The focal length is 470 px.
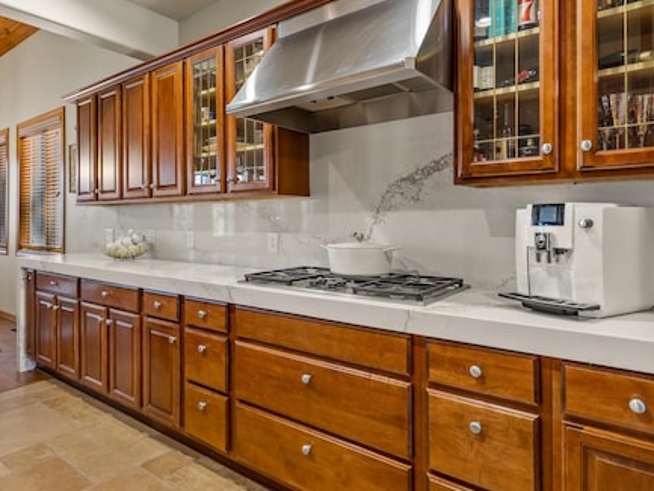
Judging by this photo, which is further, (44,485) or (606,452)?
(44,485)

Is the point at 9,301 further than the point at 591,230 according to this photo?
Yes

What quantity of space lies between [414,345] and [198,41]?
2.29 m

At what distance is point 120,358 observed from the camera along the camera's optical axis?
2926mm

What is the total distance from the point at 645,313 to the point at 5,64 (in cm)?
727

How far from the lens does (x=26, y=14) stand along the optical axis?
9.39 feet

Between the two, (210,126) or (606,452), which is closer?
(606,452)

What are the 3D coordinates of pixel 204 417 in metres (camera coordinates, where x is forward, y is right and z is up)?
(2.44, -0.63, -0.88)

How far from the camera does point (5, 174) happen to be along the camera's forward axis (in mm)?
5936

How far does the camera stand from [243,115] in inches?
91.1

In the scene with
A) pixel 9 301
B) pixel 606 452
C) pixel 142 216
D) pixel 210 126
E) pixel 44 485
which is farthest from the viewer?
pixel 9 301

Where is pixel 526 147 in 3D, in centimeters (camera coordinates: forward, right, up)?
(177, 73, 36)

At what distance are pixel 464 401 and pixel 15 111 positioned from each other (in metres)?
6.36

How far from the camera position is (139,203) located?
3777 millimetres

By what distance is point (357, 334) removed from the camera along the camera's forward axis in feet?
6.08

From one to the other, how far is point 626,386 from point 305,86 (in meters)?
1.54

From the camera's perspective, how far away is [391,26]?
190 centimetres

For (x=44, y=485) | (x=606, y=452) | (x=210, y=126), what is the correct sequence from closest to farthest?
(x=606, y=452), (x=44, y=485), (x=210, y=126)

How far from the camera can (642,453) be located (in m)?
1.33

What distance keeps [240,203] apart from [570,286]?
2.15 metres

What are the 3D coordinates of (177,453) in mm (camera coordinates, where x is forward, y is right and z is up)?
(2588, -821, -1130)

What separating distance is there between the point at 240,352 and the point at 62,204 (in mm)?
3651

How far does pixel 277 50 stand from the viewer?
7.69ft
